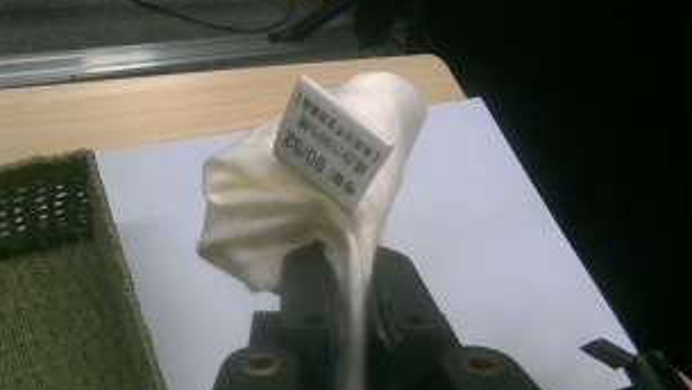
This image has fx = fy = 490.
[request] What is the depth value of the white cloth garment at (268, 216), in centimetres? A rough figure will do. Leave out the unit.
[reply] 11
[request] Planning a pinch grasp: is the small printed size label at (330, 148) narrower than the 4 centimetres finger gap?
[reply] Yes.
